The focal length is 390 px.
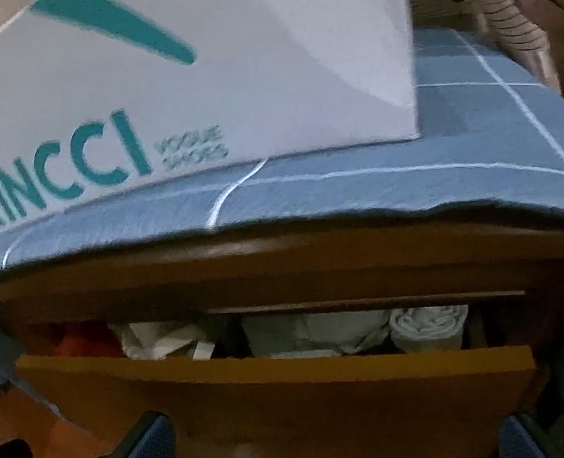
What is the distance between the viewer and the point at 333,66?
141mm

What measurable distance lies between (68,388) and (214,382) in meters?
0.151

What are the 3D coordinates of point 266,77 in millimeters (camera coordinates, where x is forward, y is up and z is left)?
(147, 61, 8)

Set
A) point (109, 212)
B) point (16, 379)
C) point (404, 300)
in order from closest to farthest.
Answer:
point (109, 212) → point (404, 300) → point (16, 379)

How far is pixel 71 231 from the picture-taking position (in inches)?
6.28

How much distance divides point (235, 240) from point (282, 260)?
2.0 cm

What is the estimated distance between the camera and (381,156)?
0.144 m

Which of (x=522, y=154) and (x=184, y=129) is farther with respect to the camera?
(x=184, y=129)

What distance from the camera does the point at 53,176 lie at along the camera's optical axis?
0.620 ft

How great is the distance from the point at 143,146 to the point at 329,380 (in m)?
0.147

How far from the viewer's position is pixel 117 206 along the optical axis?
6.44 inches

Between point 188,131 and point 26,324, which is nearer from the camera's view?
point 188,131

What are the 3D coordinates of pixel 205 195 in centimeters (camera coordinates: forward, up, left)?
(14.0, 1.3, 2.8)

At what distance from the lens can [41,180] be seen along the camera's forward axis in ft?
0.629

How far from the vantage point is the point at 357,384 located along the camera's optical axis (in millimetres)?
181

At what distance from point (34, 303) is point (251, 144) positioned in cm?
22.3

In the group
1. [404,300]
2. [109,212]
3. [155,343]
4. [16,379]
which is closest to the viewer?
[109,212]

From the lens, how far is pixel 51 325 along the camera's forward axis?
1.011ft

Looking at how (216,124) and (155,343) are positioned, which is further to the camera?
(155,343)

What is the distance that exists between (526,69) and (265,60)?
0.246 meters

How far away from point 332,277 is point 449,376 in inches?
3.07

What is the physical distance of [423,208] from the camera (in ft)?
0.348

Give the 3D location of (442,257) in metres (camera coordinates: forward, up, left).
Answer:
(0.134, -0.009, -0.059)
